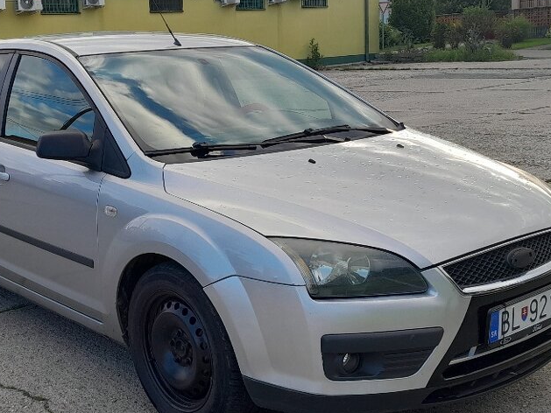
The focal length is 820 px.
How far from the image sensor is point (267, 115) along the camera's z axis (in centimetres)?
409

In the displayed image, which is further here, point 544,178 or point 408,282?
point 544,178

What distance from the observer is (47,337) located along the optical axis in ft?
14.4

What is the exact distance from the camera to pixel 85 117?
12.6 ft

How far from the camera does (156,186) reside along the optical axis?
3355 millimetres

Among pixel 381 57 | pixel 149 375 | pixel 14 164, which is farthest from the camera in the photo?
pixel 381 57

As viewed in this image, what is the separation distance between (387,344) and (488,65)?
26.1 m

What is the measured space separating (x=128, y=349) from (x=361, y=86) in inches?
720

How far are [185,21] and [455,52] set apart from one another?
10.8 m

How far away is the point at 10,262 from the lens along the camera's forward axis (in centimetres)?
428

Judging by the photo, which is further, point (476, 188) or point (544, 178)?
point (544, 178)

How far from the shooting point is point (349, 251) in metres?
2.89

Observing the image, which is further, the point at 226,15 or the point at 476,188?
the point at 226,15

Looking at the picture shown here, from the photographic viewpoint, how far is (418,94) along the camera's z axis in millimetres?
17992

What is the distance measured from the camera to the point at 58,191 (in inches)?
149

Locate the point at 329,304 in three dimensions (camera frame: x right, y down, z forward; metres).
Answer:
(0.18, 0.33, 2.82)

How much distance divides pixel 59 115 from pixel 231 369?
1.70 meters

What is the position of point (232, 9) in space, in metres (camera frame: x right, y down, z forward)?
(-1.47, -6.81, 28.07)

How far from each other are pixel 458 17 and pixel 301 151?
119 ft

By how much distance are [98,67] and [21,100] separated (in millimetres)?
570

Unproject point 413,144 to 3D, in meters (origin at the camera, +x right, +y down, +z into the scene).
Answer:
(0.65, -0.30, 4.03)

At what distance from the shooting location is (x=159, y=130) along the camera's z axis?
3.71 metres

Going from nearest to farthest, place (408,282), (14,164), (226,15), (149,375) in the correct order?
(408,282)
(149,375)
(14,164)
(226,15)
